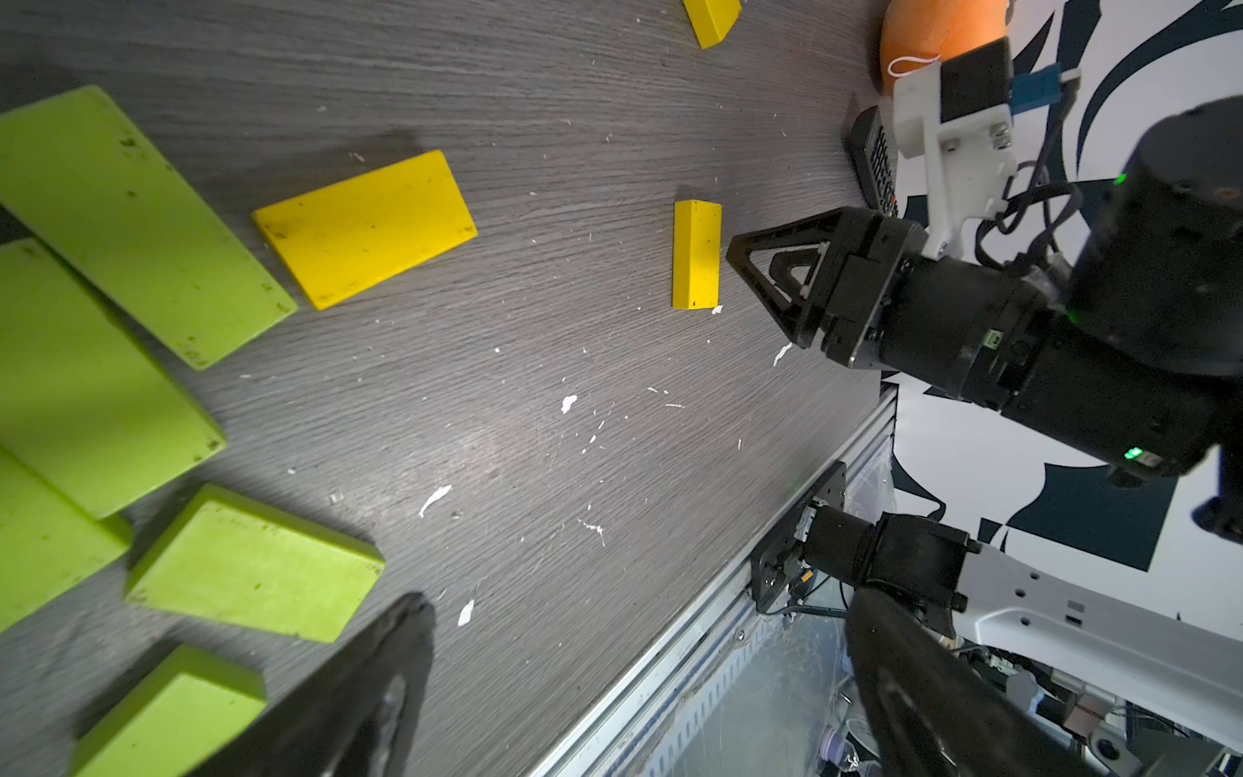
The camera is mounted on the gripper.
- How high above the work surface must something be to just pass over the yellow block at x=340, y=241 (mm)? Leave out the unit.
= 15
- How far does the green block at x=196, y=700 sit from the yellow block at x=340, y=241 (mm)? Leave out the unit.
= 138
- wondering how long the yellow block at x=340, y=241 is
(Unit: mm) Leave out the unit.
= 59
